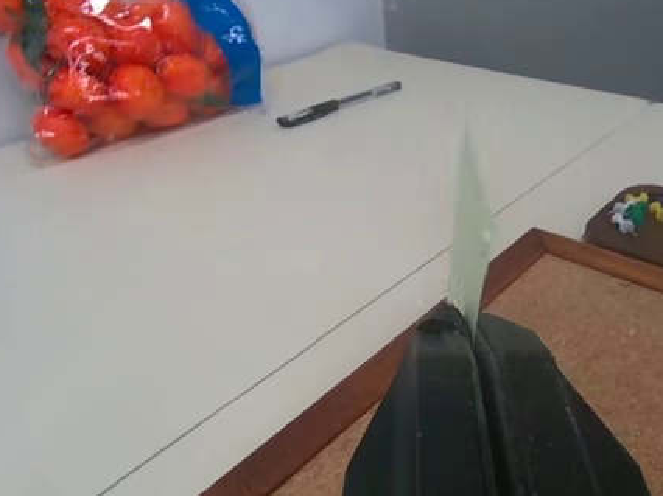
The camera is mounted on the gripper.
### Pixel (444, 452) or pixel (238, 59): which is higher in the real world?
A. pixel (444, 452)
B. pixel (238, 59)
A.

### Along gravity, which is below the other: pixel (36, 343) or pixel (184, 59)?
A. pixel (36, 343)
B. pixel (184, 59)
A.

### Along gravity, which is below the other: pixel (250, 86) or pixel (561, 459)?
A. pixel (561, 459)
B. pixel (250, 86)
B.

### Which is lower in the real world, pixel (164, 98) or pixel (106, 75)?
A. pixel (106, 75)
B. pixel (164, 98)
B.

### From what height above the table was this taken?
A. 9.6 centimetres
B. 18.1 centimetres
B.

